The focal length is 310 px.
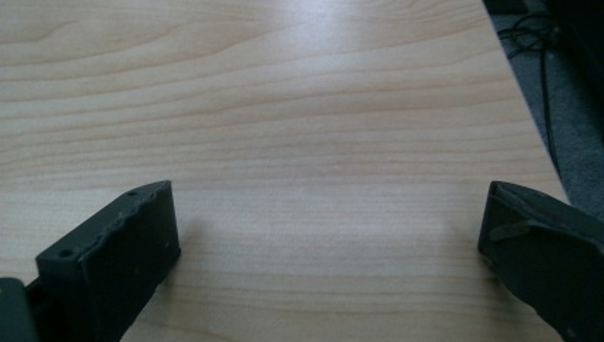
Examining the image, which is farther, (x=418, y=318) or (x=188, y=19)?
(x=188, y=19)

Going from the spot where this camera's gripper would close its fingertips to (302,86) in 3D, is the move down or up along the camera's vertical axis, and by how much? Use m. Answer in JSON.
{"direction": "up", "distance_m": 0.041}

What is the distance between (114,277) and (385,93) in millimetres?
111

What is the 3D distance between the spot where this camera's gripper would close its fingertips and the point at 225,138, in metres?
0.042

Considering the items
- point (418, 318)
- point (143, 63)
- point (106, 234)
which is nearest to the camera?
point (106, 234)

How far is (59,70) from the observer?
131 mm

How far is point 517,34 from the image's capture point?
1128 mm

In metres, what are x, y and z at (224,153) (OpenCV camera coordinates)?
(-0.028, -0.006, 0.114)

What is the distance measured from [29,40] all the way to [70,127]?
0.190ft

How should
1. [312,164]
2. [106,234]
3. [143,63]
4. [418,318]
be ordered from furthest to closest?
[143,63] → [312,164] → [418,318] → [106,234]

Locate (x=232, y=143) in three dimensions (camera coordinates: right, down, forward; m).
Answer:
(-0.026, -0.010, 0.116)

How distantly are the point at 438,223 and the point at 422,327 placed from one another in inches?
1.29

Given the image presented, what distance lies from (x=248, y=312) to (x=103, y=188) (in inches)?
2.60

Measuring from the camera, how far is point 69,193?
0.106 meters

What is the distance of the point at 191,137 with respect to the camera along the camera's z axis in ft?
0.382

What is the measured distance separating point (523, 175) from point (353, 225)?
0.066 m

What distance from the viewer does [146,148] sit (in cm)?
11.4

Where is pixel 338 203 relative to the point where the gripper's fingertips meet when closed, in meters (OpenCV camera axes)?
(0.004, 0.004, -0.006)

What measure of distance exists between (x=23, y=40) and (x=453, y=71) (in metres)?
0.191

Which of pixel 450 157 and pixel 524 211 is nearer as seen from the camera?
pixel 524 211

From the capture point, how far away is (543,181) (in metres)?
0.111

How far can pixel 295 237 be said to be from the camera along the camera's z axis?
100mm

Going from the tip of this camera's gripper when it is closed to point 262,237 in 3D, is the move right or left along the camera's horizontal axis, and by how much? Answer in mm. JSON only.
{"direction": "left", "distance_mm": 21}

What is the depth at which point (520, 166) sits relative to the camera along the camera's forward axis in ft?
0.371

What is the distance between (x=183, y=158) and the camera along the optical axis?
0.112 meters

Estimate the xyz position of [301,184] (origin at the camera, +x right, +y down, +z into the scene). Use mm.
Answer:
(0, 5, 109)

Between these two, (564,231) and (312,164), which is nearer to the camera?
(564,231)
